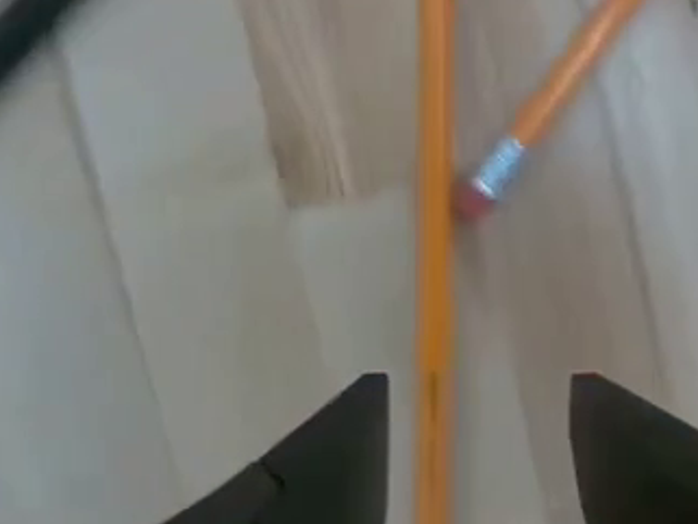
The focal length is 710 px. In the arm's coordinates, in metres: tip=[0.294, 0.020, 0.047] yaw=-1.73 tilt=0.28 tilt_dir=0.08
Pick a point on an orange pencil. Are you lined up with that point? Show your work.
Orange pencil: pixel (481, 188)
Spot straight below the gripper: (477, 337)
Gap right in the picture ≈ 0.002 m
Gap up in the picture ≈ 0.035 m
Picture right, in the arm's axes = (cos(yaw), sin(yaw)) = (cos(-1.73), sin(-1.73)) = (-0.159, -0.987)
Picture up, in the arm's axes = (-sin(yaw), cos(yaw)) = (0.987, -0.159)
Move = gap right × picture right + gap up × picture up = 0.002 × (-0.159, -0.987) + 0.035 × (0.987, -0.159) = (0.034, -0.008) m
Target = tip + move = (0.294, 0.020) + (0.034, -0.008) = (0.328, 0.012) m
Length of the move = √(0.034² + (-0.008)²) = 0.035 m
Lined up (within 0.02 m)? 0.035 ≥ 0.02, so no
